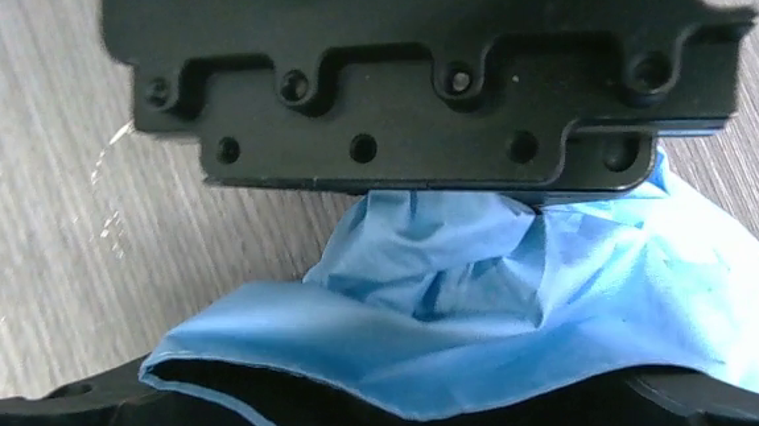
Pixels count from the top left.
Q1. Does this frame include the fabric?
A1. yep

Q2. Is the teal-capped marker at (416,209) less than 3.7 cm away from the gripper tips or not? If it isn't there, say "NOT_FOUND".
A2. NOT_FOUND

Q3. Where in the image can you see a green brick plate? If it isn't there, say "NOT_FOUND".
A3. NOT_FOUND

